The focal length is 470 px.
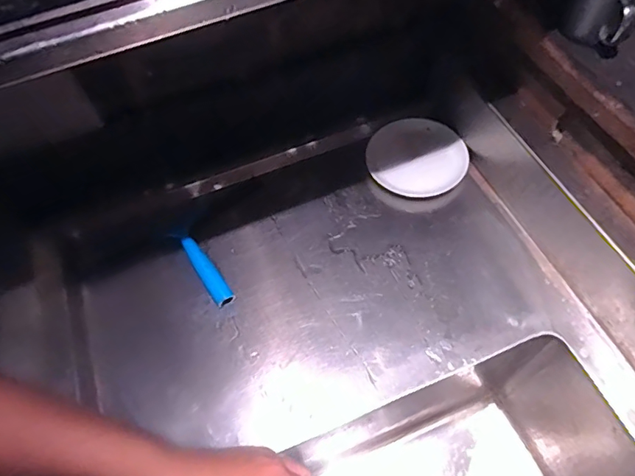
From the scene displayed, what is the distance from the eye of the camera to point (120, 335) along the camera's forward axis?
61.4 centimetres

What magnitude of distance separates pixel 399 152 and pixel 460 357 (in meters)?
0.313

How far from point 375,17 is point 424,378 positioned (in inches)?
18.55

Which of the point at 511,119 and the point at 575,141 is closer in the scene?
the point at 575,141

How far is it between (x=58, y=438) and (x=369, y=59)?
0.597 metres

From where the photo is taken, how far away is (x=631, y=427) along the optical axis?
51.3 cm

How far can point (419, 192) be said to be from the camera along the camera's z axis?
0.683m

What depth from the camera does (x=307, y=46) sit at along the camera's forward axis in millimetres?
620

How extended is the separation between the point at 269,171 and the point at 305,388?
332 mm

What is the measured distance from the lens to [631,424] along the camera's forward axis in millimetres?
514

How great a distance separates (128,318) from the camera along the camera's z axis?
627mm

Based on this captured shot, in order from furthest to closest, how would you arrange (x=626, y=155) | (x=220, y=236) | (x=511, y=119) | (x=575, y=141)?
(x=220, y=236) → (x=511, y=119) → (x=575, y=141) → (x=626, y=155)

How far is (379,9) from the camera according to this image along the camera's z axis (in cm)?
63.2

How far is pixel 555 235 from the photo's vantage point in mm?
582

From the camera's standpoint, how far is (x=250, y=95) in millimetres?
643

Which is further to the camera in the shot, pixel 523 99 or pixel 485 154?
pixel 485 154

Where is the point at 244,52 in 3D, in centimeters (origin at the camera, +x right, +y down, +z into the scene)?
(-9.0, -23.0, 58.7)

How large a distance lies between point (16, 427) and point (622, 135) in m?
0.593

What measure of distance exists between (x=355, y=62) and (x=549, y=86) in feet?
0.861

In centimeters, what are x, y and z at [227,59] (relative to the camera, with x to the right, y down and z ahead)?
(-11.2, -22.1, 58.5)

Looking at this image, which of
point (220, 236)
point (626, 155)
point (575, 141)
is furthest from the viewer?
point (220, 236)

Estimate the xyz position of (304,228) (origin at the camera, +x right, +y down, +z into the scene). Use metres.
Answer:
(-0.018, -0.013, 0.663)

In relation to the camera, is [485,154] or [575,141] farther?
[485,154]
